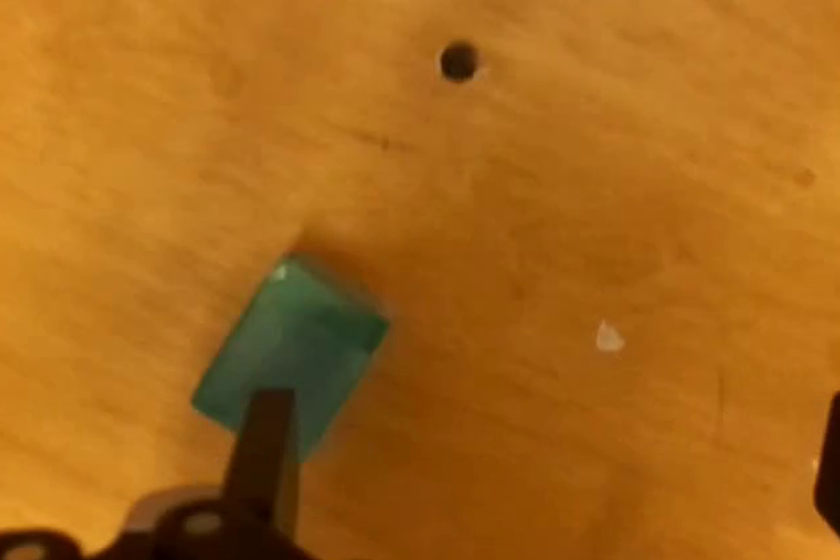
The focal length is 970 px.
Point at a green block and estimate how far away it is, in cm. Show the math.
Position in the image: (296, 333)
Opposite edges: (235, 325), (350, 397)
Apparent span = sqrt((350 - 235)^2 + (397 - 325)^2) = 136 px
Physical span: about 2.9 cm
Distance from the camera = focal length * physical span / apparent span = 970 * 2.9 / 136 = 20.7 cm
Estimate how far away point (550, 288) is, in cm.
23.9
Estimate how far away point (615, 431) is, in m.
0.243
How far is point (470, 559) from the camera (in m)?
0.248
